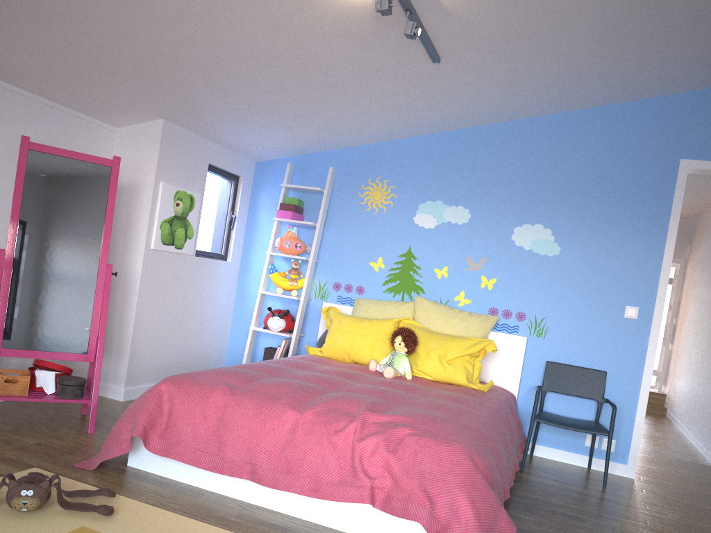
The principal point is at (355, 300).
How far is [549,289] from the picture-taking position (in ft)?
14.1

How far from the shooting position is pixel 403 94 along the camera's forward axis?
3.77 metres

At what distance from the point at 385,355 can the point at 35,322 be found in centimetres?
204

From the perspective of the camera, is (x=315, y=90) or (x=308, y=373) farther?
(x=315, y=90)

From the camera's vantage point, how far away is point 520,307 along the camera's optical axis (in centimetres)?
435

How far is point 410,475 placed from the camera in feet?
7.59

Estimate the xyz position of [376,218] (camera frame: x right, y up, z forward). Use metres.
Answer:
(0.16, 0.63, 4.72)

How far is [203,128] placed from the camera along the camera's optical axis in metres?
4.16

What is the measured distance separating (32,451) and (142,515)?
0.86 m

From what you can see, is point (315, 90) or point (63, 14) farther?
point (315, 90)

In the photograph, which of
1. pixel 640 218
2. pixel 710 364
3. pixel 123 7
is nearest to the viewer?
pixel 123 7

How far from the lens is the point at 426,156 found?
460 cm

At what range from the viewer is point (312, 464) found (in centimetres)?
248

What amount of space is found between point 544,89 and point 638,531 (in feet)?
8.50

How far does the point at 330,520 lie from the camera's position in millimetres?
2510

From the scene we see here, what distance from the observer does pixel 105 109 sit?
12.2 ft

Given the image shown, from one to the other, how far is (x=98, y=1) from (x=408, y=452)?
7.32ft

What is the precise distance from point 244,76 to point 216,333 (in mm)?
2219

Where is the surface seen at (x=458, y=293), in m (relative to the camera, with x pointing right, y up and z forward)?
(0.75, 0.05, 4.50)

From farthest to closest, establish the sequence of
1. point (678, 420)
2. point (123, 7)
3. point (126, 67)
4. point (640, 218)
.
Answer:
point (678, 420)
point (640, 218)
point (126, 67)
point (123, 7)

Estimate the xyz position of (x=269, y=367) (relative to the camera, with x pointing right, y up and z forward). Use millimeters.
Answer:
(-469, -367, 3360)

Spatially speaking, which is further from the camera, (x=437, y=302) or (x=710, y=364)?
(x=710, y=364)

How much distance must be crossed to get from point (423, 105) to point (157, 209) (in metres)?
1.86
